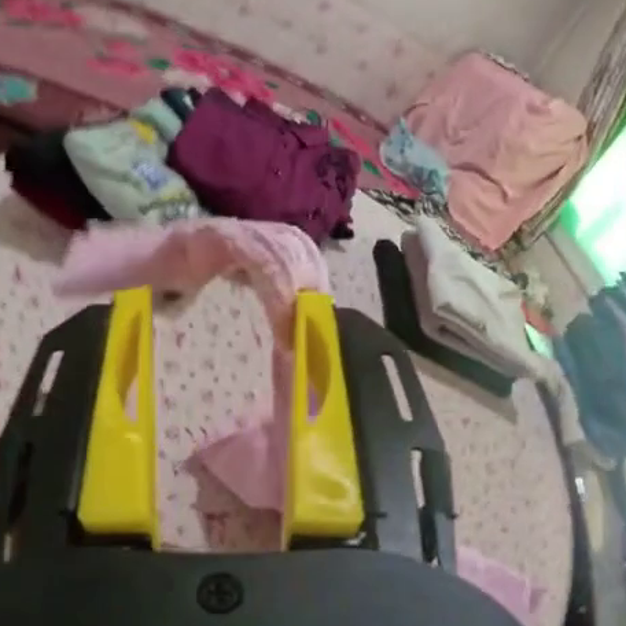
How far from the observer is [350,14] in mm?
1939

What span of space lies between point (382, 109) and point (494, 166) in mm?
1000

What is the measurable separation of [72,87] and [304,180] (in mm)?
730

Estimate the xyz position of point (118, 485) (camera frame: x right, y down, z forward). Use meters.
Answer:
(-0.035, 0.033, 0.062)

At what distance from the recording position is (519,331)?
2.438 ft

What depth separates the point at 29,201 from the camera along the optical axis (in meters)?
0.368

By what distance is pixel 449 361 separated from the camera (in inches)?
27.62

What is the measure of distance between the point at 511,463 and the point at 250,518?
543 millimetres

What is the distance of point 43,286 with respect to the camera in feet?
1.150

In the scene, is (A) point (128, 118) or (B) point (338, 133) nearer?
(A) point (128, 118)

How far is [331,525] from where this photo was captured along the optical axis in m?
0.066

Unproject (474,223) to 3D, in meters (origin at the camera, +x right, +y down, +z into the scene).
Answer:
(0.785, -0.413, 1.773)

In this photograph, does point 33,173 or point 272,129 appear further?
point 272,129

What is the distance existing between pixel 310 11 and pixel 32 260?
236.4cm

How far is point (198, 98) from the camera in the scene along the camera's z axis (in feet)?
1.603

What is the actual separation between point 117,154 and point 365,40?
7.633 feet

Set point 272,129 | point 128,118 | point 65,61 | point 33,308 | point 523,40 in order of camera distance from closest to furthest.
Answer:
point 33,308 → point 128,118 → point 272,129 → point 65,61 → point 523,40

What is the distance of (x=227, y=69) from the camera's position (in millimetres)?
1528

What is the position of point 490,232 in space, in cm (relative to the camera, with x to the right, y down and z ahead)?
(87.7, -37.3, 179.1)

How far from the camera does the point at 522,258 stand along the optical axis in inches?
72.61

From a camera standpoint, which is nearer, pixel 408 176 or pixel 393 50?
pixel 408 176

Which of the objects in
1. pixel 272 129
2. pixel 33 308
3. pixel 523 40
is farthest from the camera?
pixel 523 40

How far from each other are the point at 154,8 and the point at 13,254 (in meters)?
2.371
